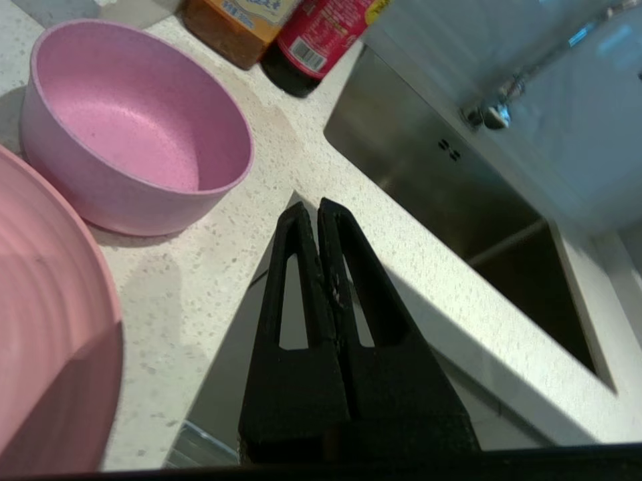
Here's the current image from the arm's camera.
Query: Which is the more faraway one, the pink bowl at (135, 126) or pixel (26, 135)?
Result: pink bowl at (135, 126)
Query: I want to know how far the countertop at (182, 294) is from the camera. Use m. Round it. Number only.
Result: 0.23
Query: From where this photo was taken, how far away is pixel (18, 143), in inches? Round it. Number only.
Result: 8
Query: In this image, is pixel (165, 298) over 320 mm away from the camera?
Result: no
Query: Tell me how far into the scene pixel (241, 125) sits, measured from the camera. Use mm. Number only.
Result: 264
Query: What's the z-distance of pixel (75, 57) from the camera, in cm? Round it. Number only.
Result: 22
